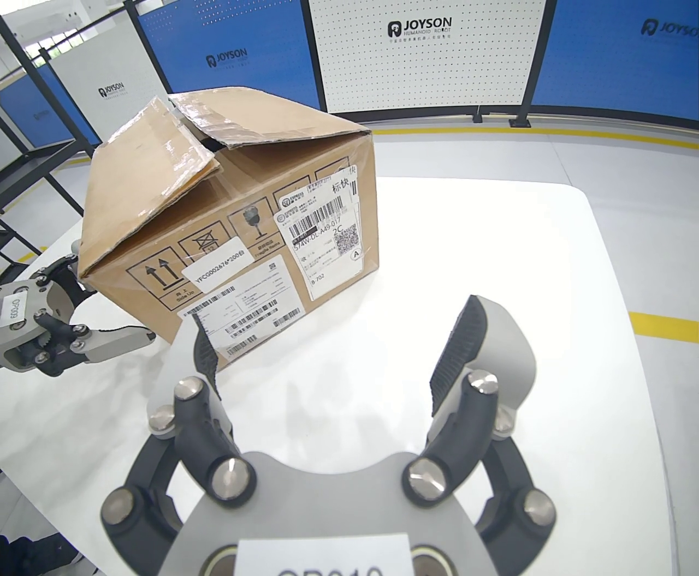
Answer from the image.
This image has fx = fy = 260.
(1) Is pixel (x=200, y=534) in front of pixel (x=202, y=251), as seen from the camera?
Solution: Yes
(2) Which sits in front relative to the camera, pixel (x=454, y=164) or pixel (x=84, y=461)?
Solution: Pixel (x=84, y=461)
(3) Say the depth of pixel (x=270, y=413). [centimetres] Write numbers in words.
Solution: Twenty-six centimetres
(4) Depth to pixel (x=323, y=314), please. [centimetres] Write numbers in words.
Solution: Thirty-one centimetres
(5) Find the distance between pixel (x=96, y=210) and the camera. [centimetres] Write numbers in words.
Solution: Twenty-one centimetres
